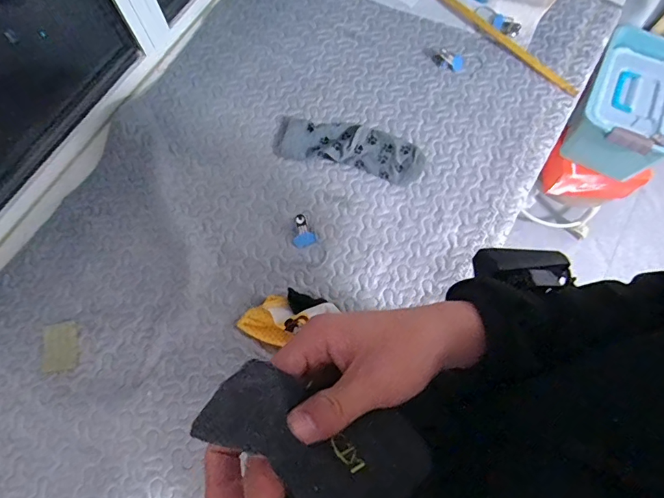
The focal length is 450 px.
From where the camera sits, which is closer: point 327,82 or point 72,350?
point 72,350

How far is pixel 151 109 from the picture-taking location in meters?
0.823

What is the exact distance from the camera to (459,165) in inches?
30.86

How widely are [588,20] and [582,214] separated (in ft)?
2.161

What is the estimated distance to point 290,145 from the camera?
2.621ft

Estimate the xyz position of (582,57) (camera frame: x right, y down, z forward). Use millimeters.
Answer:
(492, -377, 876)

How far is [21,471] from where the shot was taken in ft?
2.098

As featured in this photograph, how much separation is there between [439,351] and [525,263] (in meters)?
0.117

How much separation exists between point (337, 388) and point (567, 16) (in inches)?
37.55

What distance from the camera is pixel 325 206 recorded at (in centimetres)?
77.1

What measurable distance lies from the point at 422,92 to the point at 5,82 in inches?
29.46

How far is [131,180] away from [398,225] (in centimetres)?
46.5

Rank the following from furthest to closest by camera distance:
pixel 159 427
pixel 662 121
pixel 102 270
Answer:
1. pixel 662 121
2. pixel 102 270
3. pixel 159 427

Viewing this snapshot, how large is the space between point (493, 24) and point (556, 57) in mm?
138

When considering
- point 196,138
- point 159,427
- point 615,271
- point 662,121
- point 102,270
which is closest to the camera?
point 159,427

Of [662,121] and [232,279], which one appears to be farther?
[662,121]

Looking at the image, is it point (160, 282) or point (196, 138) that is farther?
point (196, 138)

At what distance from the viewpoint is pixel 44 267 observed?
733 millimetres

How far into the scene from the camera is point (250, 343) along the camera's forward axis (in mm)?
679

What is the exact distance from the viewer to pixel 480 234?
0.738 meters

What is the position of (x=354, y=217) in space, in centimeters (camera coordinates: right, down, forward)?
(3.9, -5.4, 76.4)

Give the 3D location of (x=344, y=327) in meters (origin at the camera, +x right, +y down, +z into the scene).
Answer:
(0.008, 0.048, 0.274)

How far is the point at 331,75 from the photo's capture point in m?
0.851
